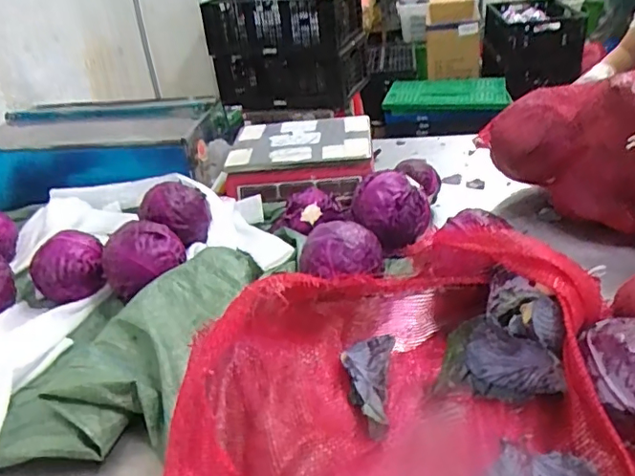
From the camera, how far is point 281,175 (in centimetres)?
110.5

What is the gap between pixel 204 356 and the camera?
2.089 ft

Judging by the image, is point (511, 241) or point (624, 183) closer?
point (511, 241)

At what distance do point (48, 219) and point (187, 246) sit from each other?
0.398 m

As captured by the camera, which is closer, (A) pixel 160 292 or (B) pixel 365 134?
(A) pixel 160 292

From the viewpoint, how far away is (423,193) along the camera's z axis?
3.084 feet

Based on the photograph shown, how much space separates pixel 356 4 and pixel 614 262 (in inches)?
66.59

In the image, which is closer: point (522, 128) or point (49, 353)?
point (49, 353)

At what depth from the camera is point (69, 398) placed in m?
0.695

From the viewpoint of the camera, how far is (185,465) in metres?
0.553

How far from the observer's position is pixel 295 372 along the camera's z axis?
2.364ft

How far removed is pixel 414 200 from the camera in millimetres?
931

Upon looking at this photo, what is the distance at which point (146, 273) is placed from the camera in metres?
0.920

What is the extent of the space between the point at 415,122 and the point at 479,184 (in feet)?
5.511

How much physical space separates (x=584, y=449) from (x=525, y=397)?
10.9 cm

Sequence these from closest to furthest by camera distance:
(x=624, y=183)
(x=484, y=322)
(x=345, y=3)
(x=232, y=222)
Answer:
1. (x=484, y=322)
2. (x=624, y=183)
3. (x=232, y=222)
4. (x=345, y=3)

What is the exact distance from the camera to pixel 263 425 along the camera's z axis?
63.3 centimetres

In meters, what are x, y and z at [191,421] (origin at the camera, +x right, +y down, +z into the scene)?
(-0.128, 0.186, 0.564)

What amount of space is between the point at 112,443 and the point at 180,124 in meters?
0.796

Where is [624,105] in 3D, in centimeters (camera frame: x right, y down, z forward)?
(49.2, -21.3, 89.1)

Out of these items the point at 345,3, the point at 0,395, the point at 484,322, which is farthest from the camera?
the point at 345,3

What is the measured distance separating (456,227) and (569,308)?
0.200m

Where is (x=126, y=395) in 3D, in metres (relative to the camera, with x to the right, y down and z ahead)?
(-0.242, 0.199, 0.703)
